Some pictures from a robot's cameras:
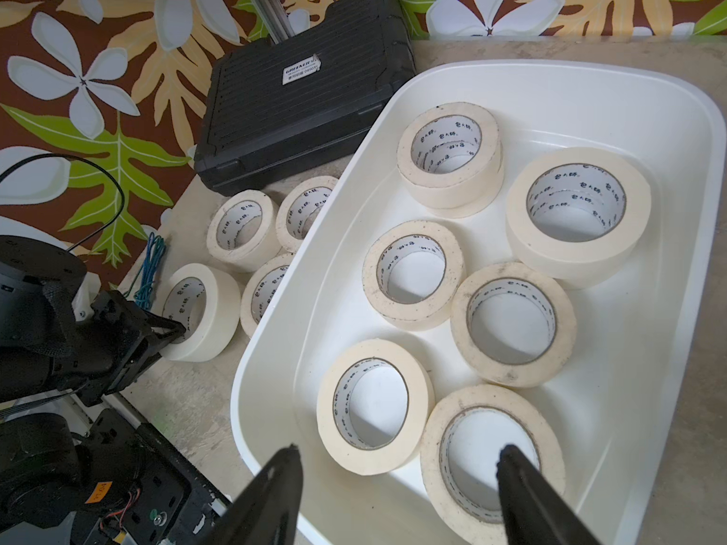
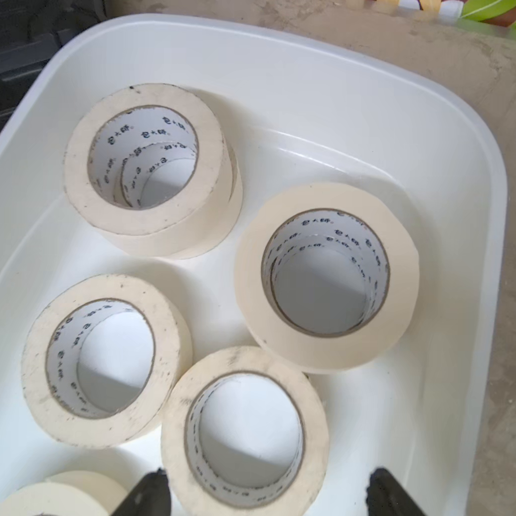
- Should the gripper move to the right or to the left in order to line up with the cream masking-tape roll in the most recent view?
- left
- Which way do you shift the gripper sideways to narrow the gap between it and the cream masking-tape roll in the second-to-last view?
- right
